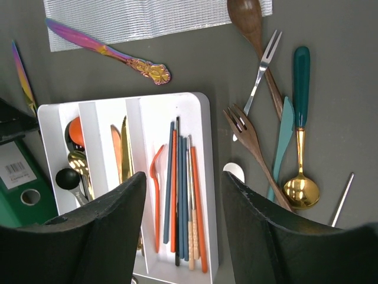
### Report the distance the wooden spoon near column 251, row 29 lies ahead of the fingertips along the gripper's heading. [inches] Digits only.
7

### Report the distance the teal-handled gold spoon near column 300, row 142 lies ahead of the fingertips along the gripper's heading. [inches] Digits only.
3

### Report the distance the wooden fork near column 254, row 148 lies ahead of the fingertips along the gripper's heading. [inches] Digits only.
4

### Report the distance the teal knife near column 282, row 139 lies ahead of the fingertips along the gripper's heading. [inches] Digits only.
4

### So if I just push forward from here, do I pass within 2 in of the wooden spoon near column 251, row 29? Answer yes or no.
No

### What direction, left or right, puts the gripper in line with the teal knife near column 282, row 139?
right

### Where does the wooden fork near column 254, row 148 sit, left or right, with respect to the gripper?
right

### In which lateral direction, left or right, does the teal-handled gold spoon near column 300, row 142 sit relative to the gripper?
right

